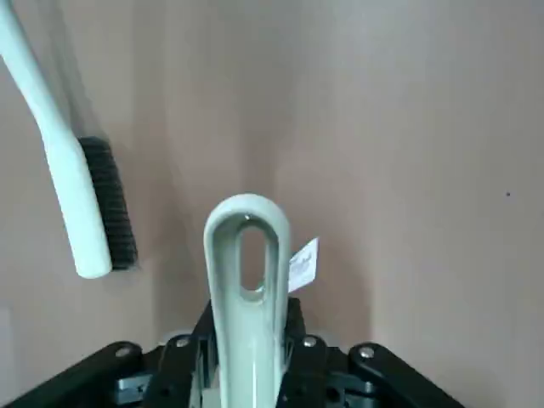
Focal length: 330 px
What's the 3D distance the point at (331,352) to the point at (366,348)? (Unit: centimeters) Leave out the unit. 1.4
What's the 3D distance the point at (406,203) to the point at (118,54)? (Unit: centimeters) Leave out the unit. 33.6
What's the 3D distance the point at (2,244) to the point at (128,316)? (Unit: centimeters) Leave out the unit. 18.3
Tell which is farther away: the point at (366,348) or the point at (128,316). point at (128,316)
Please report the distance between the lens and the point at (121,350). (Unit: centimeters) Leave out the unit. 10.1
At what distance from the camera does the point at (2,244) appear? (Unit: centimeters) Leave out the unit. 40.4
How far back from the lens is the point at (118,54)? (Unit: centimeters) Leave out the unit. 34.6
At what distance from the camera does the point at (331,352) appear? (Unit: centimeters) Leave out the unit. 11.3
